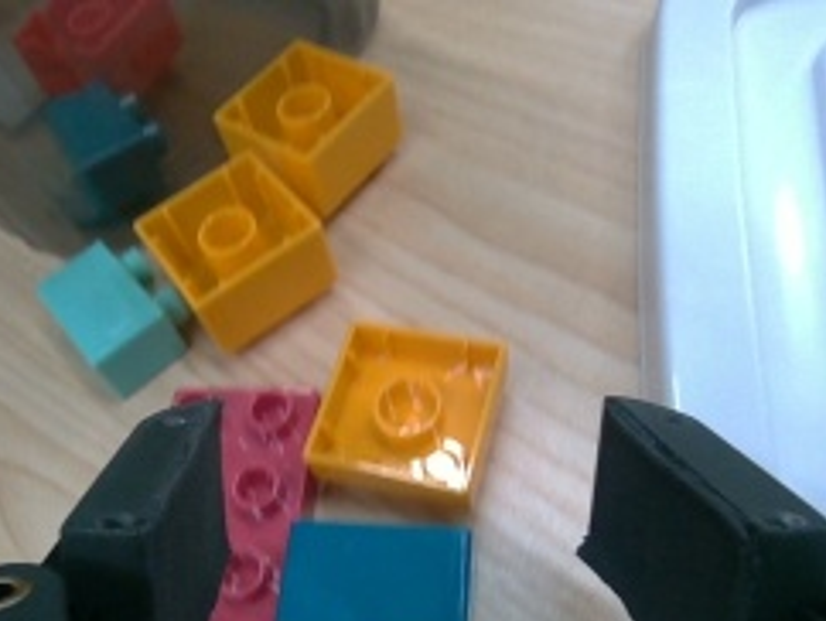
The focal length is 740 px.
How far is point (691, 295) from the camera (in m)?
0.142
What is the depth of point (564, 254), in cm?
16.5
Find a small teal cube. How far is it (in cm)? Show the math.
Location: (117, 319)
Opposite edges: (78, 258), (162, 370)
Size in pixels = sqrt((162 - 78)^2 + (370 - 258)^2) = 140 px
Actual size ≈ 3.3 cm
Distance = focal length * actual size / size in pixels = 740 * 3.3 / 140 = 17.4 cm
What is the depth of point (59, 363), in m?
0.180
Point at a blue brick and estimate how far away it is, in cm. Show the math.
Location: (380, 578)
Opposite edges: (281, 600), (469, 606)
Size in pixels = sqrt((469 - 281)^2 + (606 - 600)^2) = 188 px
Actual size ≈ 3.1 cm
Distance = focal length * actual size / size in pixels = 740 * 3.1 / 188 = 12.2 cm
